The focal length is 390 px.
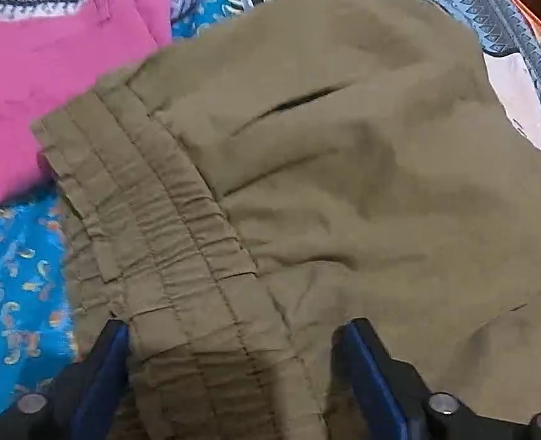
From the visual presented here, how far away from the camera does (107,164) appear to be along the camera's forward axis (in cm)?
13.8

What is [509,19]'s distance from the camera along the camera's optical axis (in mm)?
377

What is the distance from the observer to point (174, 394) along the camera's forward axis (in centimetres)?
9.9

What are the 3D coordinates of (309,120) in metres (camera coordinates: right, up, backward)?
(0.015, 0.037, -0.142)

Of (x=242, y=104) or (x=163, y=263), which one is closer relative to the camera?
(x=163, y=263)

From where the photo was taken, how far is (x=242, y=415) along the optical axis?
3.80 inches

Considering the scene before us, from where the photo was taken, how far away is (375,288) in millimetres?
129

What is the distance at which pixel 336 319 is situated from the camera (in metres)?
0.121

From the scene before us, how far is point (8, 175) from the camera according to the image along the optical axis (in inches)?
7.19

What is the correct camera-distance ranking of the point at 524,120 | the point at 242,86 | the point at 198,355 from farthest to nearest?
the point at 524,120, the point at 242,86, the point at 198,355

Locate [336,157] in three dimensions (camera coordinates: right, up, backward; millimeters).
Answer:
(24, 23, -140)

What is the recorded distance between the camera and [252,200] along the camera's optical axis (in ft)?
0.445

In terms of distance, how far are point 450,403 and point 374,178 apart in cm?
8.8

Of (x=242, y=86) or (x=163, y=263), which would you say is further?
(x=242, y=86)

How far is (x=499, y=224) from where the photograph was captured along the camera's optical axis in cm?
14.6

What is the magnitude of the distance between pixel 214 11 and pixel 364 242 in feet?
0.566

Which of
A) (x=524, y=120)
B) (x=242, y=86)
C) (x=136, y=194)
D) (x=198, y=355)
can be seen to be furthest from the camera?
(x=524, y=120)

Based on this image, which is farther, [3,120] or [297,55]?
[3,120]

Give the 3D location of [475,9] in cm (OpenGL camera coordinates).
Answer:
(24.6, 24.6, -36.3)

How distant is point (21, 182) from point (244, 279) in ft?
0.501

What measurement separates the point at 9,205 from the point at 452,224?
22.9cm

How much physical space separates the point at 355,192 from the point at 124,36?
175 millimetres
